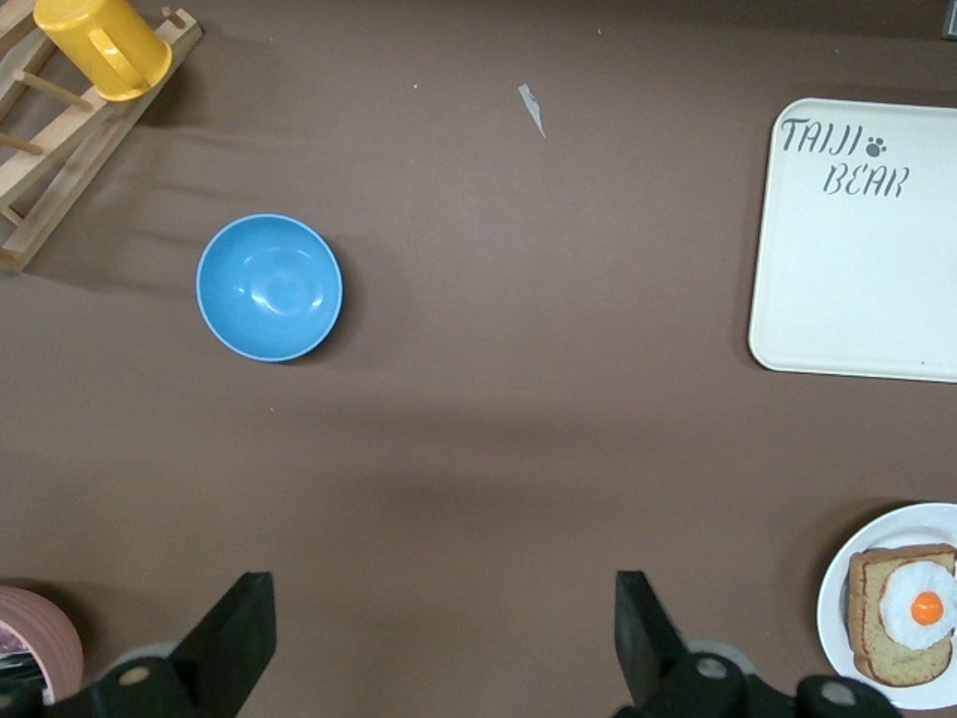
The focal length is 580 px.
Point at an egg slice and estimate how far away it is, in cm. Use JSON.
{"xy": [918, 602], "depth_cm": 57.0}
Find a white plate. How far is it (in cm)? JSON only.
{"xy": [856, 287], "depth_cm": 57.4}
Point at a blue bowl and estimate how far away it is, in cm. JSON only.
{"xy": [266, 275], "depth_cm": 56.4}
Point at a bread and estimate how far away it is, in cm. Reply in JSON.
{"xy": [882, 658], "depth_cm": 57.5}
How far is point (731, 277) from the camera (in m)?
0.577
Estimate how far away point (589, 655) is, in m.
0.621
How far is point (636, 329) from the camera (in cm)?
58.4
